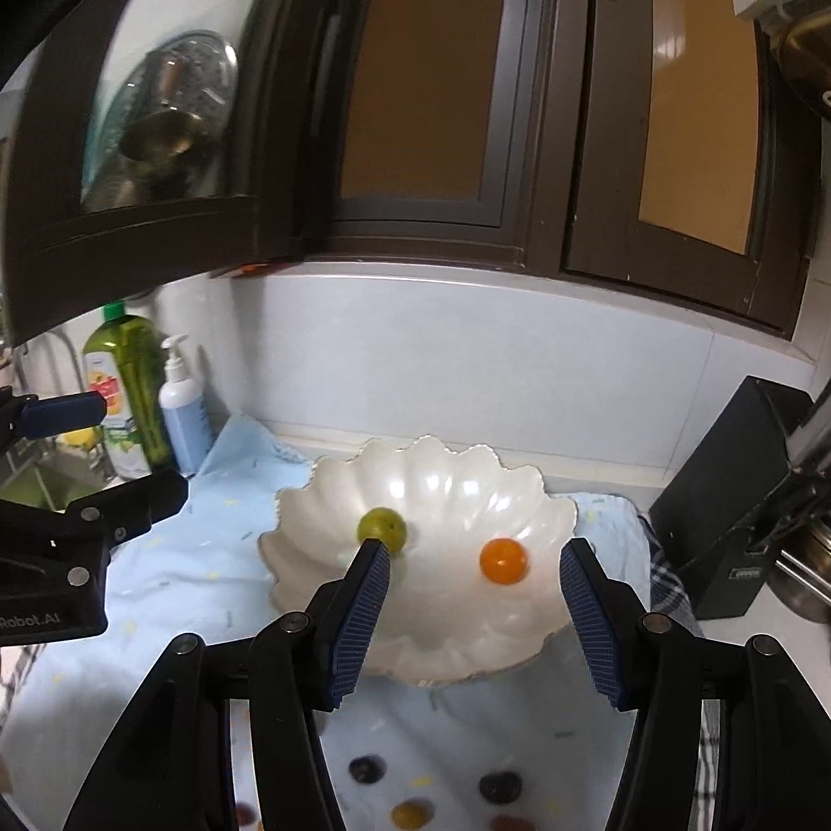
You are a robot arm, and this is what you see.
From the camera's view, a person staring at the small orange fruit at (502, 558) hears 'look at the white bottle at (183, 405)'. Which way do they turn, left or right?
left
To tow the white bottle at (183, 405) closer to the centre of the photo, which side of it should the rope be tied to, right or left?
right
